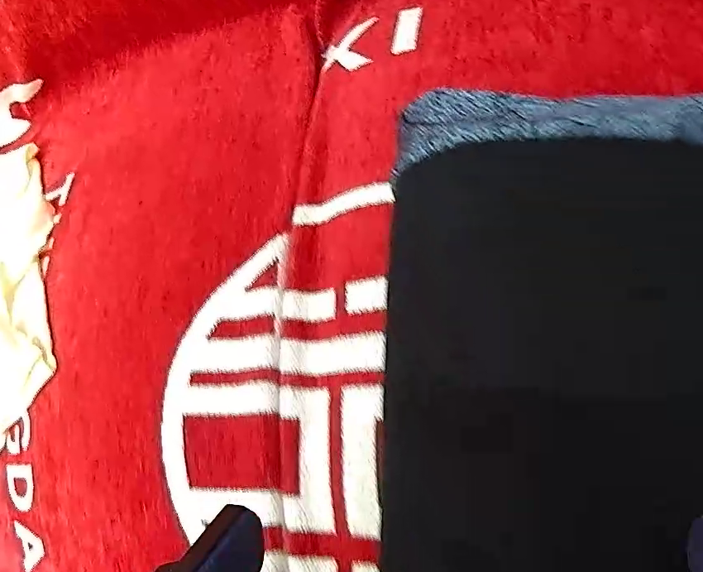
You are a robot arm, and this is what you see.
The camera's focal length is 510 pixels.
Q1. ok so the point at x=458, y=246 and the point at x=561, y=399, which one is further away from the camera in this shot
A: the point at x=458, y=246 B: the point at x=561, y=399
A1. A

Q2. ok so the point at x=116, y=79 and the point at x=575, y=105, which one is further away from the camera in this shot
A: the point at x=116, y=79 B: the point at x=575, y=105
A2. A

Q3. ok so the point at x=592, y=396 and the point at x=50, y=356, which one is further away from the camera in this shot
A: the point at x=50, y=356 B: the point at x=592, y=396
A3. A

